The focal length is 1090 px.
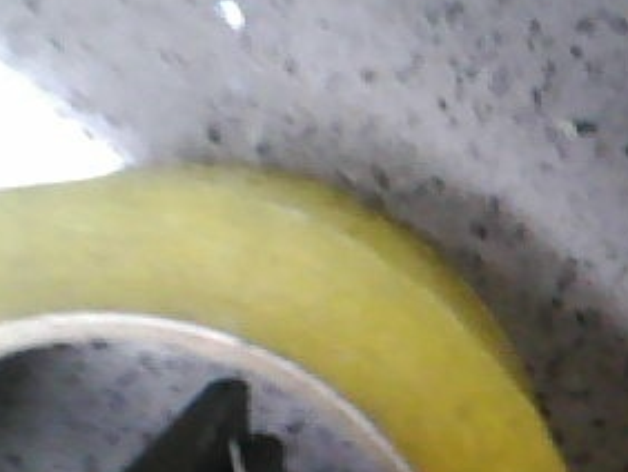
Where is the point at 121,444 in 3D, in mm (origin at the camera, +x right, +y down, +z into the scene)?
(-28, 30, 170)

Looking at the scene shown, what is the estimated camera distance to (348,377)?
0.118m

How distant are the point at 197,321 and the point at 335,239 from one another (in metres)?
0.017

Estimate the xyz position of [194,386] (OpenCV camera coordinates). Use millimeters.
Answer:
(-17, 22, 168)

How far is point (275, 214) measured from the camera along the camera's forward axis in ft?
0.383

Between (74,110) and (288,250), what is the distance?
0.200ft

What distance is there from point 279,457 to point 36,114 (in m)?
0.074

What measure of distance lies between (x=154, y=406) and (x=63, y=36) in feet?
0.183

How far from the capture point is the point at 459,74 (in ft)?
0.524

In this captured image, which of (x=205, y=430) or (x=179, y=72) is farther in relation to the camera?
(x=179, y=72)

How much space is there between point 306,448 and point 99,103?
2.34 inches

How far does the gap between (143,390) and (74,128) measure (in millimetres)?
40

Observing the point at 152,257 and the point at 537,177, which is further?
the point at 537,177

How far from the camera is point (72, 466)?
0.559ft

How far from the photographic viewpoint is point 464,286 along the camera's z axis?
160mm

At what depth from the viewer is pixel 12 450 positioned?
17.1cm

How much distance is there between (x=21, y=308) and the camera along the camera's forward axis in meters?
0.119

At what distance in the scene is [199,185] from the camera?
119 mm

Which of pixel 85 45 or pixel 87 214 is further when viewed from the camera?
pixel 85 45

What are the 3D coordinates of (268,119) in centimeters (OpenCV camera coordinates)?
(-0.7, -1.7, 16.3)

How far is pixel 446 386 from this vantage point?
0.117 meters
